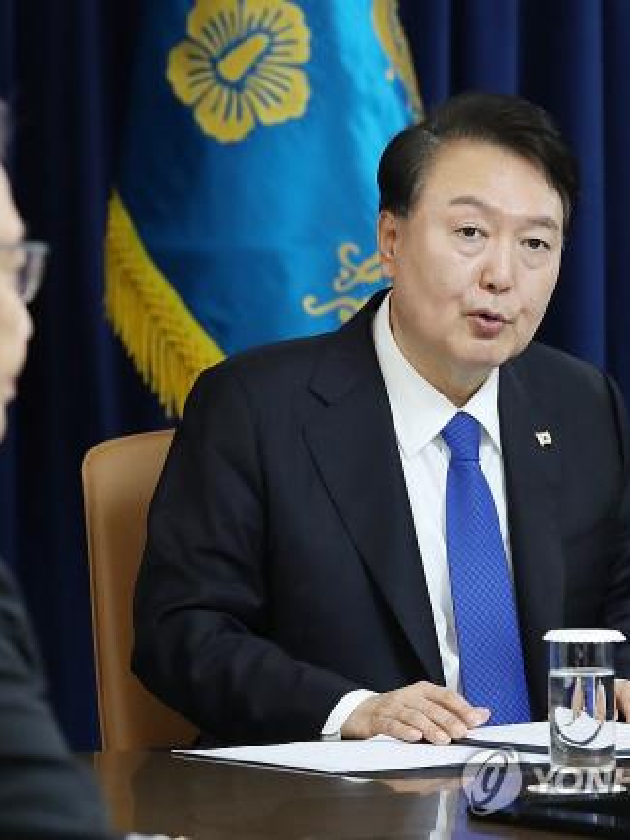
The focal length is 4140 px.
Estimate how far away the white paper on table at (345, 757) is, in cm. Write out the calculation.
Opposite edges: (174, 753), (477, 753)
True size: about 31.1 cm
Size in pixels = 477 - 174 = 303 px
Distance from the camera = focal length * true size / size in pixels = 4140 * 31.1 / 303 = 424.9 cm
